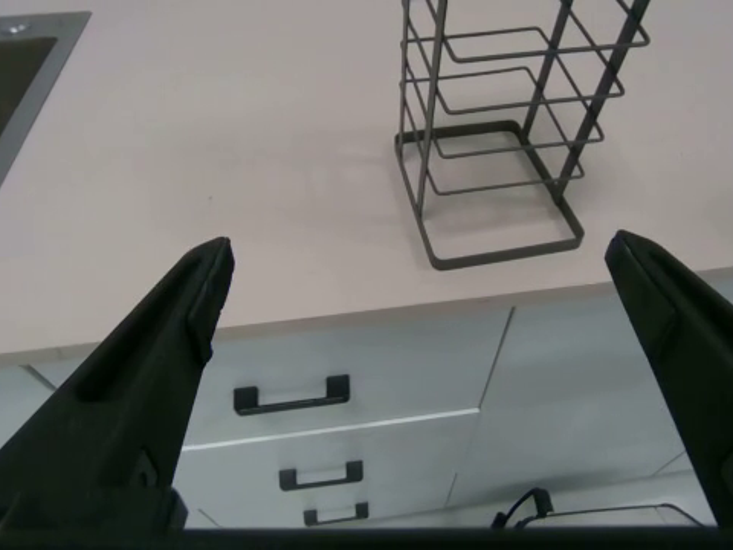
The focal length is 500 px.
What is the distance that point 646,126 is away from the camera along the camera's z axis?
1.543ft

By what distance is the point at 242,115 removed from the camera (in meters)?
0.509

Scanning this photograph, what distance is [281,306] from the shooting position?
35.0cm

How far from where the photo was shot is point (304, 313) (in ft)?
1.132

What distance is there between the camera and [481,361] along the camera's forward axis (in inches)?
17.85

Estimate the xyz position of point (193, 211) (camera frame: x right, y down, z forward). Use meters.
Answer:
(-0.141, -0.051, 0.418)

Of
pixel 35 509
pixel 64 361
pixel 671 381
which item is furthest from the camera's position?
pixel 64 361

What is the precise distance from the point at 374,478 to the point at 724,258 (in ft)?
1.663

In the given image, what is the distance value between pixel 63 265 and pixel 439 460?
49.1 centimetres

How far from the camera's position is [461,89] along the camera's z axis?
523 mm

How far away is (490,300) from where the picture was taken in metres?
0.349

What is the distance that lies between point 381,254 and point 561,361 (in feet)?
0.727

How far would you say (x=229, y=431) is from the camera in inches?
20.24

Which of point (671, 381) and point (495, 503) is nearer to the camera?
point (671, 381)

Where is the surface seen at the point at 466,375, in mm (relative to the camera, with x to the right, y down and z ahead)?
(95, 95, 470)

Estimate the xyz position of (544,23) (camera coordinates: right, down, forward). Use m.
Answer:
(0.222, -0.313, 0.622)

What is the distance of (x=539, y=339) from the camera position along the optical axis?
0.431 m

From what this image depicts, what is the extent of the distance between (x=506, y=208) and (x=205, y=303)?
326mm

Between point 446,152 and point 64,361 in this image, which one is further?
point 446,152

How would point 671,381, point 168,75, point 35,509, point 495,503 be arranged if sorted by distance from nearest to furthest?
point 35,509 < point 671,381 < point 168,75 < point 495,503

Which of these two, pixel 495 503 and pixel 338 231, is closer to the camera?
pixel 338 231

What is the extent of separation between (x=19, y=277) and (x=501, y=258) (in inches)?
14.04

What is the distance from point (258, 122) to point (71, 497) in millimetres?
472
